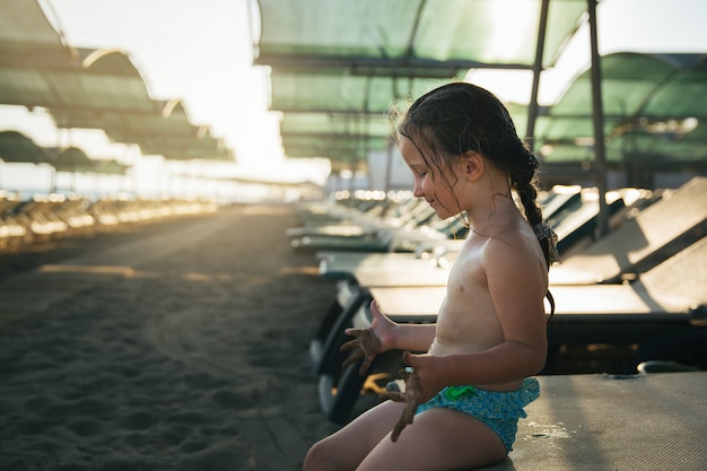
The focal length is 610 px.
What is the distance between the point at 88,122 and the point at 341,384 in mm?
14614

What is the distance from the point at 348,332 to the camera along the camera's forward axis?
4.58 ft

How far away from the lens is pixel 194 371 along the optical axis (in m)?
3.61

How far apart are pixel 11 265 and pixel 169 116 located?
8979 mm

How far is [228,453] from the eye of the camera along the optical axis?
2486mm

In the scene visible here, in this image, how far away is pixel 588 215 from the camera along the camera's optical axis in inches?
207

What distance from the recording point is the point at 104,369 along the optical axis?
3.58 m

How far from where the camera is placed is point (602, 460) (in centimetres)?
138

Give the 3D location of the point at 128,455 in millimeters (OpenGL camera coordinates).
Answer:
(-900, -880, -2453)

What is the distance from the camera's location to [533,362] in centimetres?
119

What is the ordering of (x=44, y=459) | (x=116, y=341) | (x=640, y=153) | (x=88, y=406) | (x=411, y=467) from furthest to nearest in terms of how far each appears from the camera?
(x=640, y=153), (x=116, y=341), (x=88, y=406), (x=44, y=459), (x=411, y=467)

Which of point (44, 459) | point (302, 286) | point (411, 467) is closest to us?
point (411, 467)

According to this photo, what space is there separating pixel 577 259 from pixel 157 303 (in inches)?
144

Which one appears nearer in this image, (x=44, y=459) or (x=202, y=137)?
(x=44, y=459)

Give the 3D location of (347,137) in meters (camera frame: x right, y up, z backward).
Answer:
(-0.15, 2.36, -14.77)

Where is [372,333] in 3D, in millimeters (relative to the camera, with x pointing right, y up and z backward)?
(44, -233, -1458)

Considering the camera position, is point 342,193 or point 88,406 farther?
point 342,193

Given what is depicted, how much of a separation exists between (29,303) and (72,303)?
1.19ft

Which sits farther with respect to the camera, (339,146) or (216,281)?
(339,146)

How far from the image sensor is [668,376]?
2.04 metres

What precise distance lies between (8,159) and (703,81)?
17985 mm

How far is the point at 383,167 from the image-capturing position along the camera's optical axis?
32438mm

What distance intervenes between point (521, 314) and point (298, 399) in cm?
219
